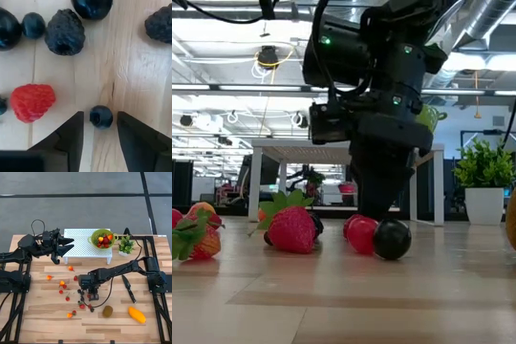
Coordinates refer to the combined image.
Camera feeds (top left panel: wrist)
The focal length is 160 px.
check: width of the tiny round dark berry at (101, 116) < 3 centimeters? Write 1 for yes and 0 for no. 1
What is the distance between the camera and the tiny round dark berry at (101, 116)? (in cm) 9.9
